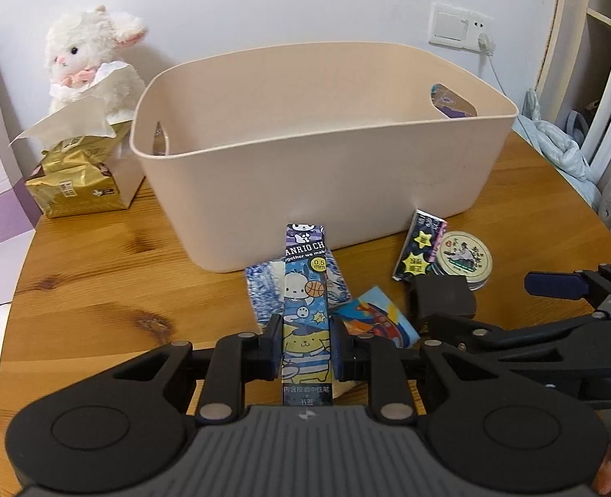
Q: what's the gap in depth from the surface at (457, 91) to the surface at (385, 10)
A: 137 millimetres
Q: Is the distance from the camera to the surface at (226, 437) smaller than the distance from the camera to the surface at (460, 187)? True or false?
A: true
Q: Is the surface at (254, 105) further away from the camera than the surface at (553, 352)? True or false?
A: true
